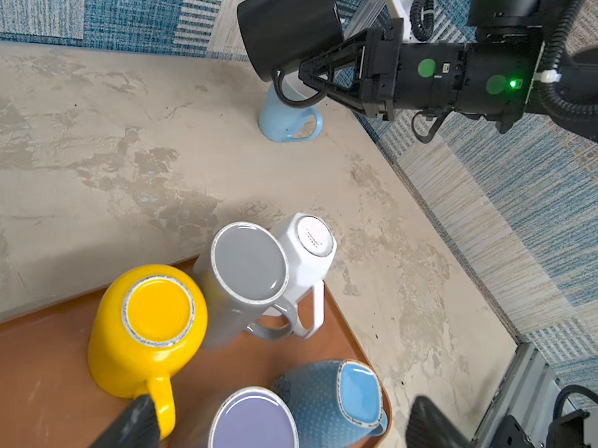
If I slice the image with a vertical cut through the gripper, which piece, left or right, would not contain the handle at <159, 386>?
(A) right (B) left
(A)
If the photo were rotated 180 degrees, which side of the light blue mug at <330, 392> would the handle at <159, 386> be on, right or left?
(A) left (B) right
(B)
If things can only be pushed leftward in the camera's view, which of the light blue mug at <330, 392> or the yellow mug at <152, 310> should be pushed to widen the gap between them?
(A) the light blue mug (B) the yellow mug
(B)
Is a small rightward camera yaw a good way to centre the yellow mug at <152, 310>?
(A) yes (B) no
(B)
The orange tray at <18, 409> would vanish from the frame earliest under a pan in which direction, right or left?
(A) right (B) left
(A)
